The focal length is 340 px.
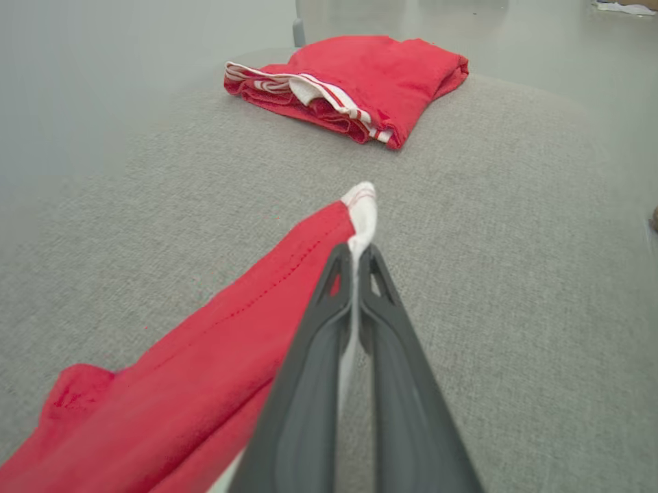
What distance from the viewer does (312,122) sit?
0.286 m

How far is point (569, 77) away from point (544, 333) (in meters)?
1.420

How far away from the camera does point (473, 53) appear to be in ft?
4.353

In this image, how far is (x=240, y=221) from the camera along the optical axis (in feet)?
0.714

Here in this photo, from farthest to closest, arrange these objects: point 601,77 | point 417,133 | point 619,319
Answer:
point 601,77
point 417,133
point 619,319

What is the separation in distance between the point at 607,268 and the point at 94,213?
34.3 cm

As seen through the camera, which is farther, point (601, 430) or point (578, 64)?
point (578, 64)

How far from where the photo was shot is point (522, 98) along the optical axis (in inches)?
13.35

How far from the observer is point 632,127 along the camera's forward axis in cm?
92.2

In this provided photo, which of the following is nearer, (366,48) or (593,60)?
(366,48)

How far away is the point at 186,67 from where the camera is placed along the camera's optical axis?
0.672 metres

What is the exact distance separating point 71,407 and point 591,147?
40.9 centimetres

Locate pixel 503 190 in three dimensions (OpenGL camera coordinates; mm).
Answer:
(129, 41, -238)

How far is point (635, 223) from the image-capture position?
230mm

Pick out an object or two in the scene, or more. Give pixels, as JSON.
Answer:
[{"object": "red cloth", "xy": [214, 355]}]

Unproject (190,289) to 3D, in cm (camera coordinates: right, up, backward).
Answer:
(-7.5, -2.3, -18.5)

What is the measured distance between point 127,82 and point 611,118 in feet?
4.261

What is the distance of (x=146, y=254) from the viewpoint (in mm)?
203
